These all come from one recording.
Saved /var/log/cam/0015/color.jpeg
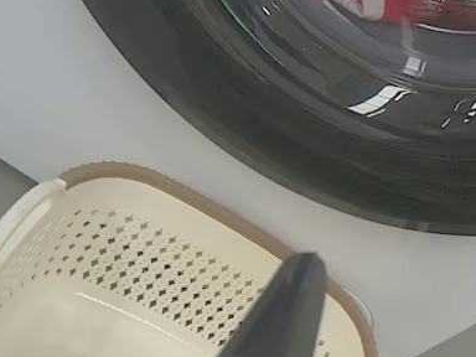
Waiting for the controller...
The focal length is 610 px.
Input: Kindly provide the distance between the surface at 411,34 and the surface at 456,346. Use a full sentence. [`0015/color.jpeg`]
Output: The surface at 411,34 and the surface at 456,346 are 50.4 centimeters apart.
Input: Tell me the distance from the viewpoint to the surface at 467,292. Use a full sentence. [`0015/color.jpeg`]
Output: Measured from the camera, the surface at 467,292 is 48.7 centimeters away.
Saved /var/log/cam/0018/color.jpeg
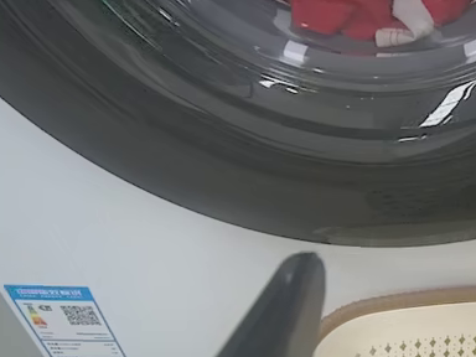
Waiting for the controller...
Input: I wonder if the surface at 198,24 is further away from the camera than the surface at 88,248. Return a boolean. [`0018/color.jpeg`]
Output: false
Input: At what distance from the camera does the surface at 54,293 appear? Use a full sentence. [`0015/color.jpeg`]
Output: In camera coordinates, the surface at 54,293 has a depth of 54.2 centimeters.
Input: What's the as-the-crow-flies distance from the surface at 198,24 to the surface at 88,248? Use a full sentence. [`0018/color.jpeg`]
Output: Taking depth into account, the surface at 198,24 and the surface at 88,248 are 20.3 centimeters apart.
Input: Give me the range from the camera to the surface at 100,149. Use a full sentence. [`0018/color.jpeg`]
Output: The distance between the lens and the surface at 100,149 is 37.6 centimeters.
